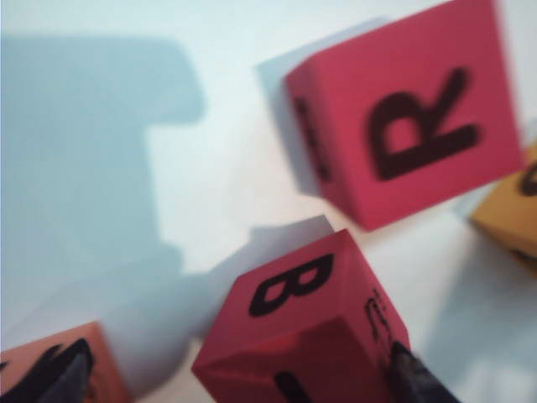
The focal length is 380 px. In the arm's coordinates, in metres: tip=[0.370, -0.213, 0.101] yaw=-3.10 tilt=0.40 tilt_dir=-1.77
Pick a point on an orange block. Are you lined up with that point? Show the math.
Orange block: pixel (506, 214)
Going straight down, the gripper lands at: (238, 341)
Error right in the picture: about 0.102 m
Error up in the picture: about 0.030 m
Picture right, in the arm's axes = (cos(yaw), sin(yaw)) = (cos(-3.10), sin(-3.10)) = (-0.999, -0.042)
Picture up, in the arm's axes = (-sin(yaw), cos(yaw)) = (0.042, -0.999)
Move = error right * picture right + error up * picture up = 0.102 * (-0.999, -0.042) + 0.030 * (0.042, -0.999) = (-0.101, -0.034) m
Goal = tip + move = (0.370, -0.213) + (-0.101, -0.034) = (0.269, -0.247) m
Distance to move = sqrt((-0.101)^2 + (-0.034)^2) = 0.107 m
Lined up (within 0.02 m)? 0.107 >= 0.02, so no
